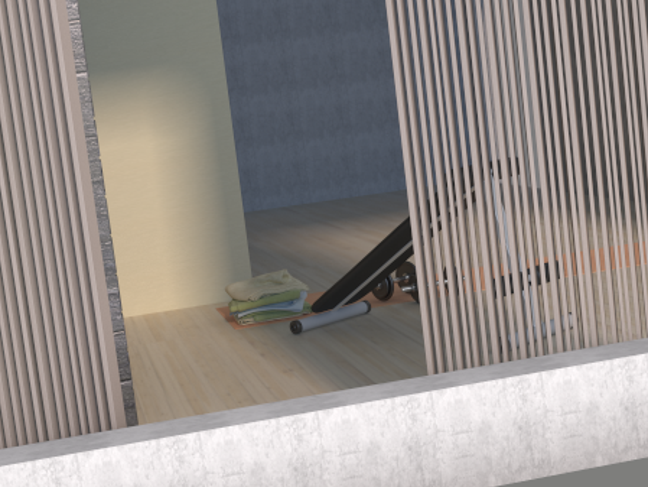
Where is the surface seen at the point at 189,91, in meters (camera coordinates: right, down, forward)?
(-0.75, -0.84, 7.13)

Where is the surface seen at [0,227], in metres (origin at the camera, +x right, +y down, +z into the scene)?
(-0.90, -0.04, 3.54)

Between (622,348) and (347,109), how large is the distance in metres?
9.04

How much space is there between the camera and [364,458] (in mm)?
3610

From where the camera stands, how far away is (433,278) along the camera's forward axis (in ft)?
12.6

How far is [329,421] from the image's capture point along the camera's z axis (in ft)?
11.7

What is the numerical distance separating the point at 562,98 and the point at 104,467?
5.64 feet

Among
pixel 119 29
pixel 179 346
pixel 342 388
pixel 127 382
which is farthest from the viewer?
pixel 119 29

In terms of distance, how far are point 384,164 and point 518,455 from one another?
9250mm

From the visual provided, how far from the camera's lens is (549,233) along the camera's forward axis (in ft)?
12.8

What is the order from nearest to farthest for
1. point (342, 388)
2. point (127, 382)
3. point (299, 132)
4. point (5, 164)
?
point (5, 164)
point (127, 382)
point (342, 388)
point (299, 132)

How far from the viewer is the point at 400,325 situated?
597 cm

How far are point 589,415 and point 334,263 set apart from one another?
4.60 m

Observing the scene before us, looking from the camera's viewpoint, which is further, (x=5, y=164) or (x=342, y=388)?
(x=342, y=388)

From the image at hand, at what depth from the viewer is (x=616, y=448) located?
3.78 meters

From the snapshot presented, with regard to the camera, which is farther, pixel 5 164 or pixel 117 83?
pixel 117 83

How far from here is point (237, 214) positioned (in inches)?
286

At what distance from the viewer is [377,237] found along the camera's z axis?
9344mm

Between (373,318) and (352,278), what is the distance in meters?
0.47

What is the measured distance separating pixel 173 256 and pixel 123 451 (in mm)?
3782

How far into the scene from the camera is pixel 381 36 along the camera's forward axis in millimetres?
12721

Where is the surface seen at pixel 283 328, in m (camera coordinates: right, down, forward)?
(-0.20, 0.42, 6.26)
